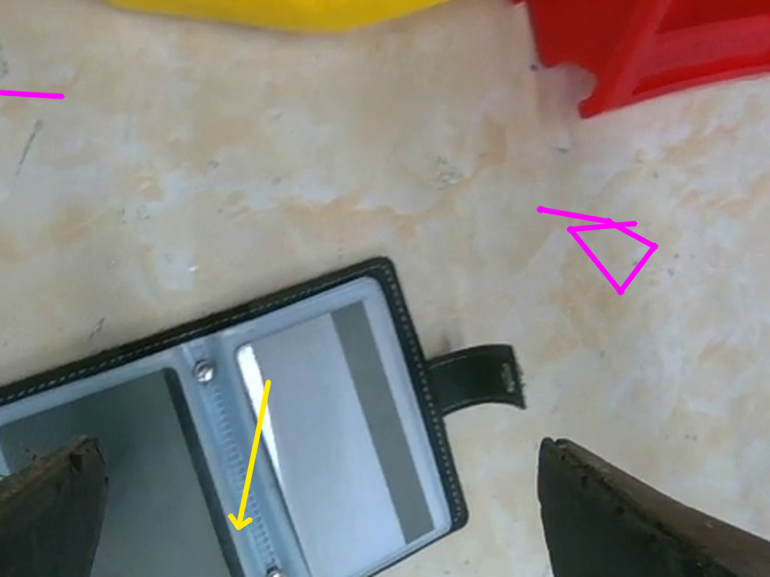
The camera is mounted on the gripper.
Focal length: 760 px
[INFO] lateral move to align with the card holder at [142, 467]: 0.052 m left
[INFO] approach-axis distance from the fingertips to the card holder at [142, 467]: 0.039 m
